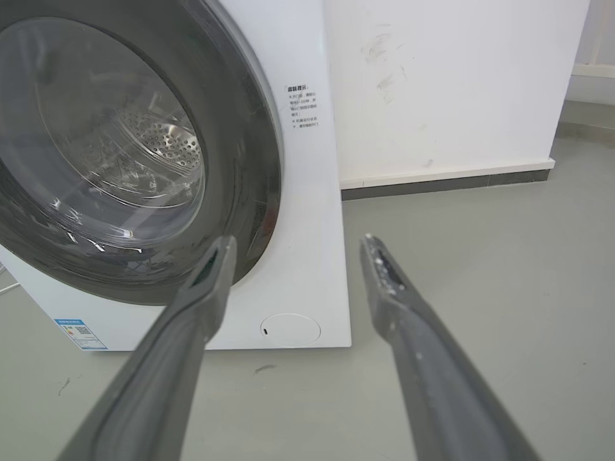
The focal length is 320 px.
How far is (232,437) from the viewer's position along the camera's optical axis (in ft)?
1.827

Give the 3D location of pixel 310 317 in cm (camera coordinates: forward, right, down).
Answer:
(58.6, 0.4, 15.9)

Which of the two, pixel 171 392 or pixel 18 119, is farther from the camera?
pixel 18 119

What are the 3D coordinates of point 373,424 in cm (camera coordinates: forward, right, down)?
(54.4, 11.1, 33.1)

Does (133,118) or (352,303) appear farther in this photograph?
(352,303)

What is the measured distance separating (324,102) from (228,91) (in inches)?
4.32

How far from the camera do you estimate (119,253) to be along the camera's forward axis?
49.6 centimetres

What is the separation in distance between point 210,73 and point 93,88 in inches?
8.72

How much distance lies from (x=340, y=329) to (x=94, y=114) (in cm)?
53.5

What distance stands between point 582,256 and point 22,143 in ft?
3.734

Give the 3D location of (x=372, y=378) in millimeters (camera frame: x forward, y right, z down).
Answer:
(609, 122, 281)

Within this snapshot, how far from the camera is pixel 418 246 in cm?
89.5

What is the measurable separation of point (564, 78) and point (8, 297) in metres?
1.819

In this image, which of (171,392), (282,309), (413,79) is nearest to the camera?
(171,392)

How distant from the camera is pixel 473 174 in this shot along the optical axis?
105.8 cm

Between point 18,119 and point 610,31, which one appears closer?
point 18,119

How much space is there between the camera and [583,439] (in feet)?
1.572

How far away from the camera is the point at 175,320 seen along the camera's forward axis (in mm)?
81

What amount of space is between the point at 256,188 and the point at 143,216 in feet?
0.816

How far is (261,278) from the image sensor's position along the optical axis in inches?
20.90

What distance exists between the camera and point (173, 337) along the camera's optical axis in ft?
0.253

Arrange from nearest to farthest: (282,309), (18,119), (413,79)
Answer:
(18,119)
(282,309)
(413,79)

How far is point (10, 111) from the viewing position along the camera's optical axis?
0.397m
